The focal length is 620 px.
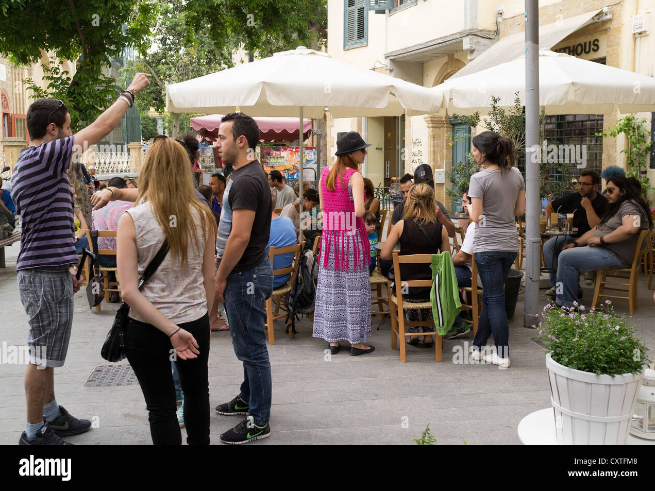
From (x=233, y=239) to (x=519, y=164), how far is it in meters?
6.05

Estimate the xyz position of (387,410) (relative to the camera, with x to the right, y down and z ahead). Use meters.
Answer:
(0.40, 1.10, 4.10)

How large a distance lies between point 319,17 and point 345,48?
17.7ft

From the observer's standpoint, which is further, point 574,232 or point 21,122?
point 21,122

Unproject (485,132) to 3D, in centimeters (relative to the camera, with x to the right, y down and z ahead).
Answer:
(131, -93, 510)

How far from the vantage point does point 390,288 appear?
18.6ft

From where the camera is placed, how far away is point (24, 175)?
3.28 m

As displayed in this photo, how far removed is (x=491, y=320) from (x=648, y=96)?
12.4 feet

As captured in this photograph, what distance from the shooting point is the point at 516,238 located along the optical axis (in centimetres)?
505

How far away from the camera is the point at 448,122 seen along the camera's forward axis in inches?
668

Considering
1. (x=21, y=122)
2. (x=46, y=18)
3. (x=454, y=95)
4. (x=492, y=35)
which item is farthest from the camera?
(x=21, y=122)

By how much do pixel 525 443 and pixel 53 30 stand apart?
9270 millimetres

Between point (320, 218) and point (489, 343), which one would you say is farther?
point (320, 218)

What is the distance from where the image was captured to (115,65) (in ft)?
122

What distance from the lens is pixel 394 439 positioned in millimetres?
3654

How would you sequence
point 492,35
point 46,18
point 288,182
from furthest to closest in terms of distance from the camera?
point 288,182 > point 492,35 > point 46,18

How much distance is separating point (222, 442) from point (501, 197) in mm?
2869

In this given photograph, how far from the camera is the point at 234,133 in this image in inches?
141

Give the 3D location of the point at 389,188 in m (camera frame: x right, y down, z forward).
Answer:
(1.82, -1.66, 17.98)

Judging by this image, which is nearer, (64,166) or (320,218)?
(64,166)

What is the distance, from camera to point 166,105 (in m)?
7.12

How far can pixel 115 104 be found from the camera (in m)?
3.15

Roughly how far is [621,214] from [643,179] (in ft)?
14.2
